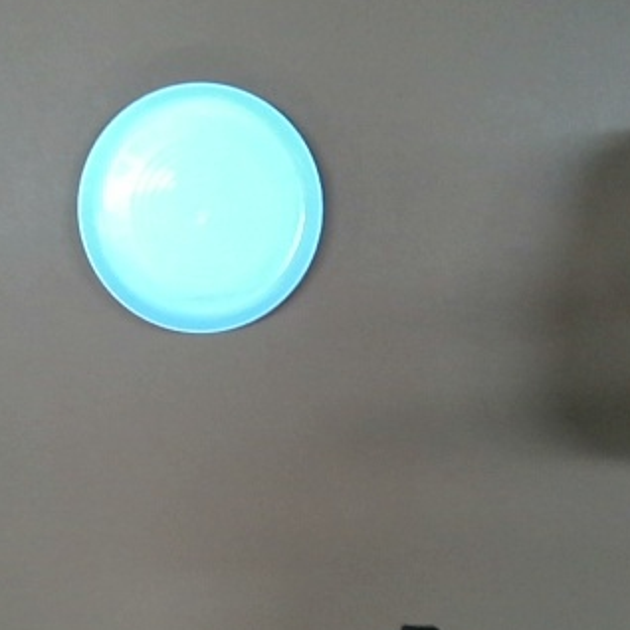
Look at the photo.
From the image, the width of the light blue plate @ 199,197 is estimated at 18.4 cm.
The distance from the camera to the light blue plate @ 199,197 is 59.1 cm.
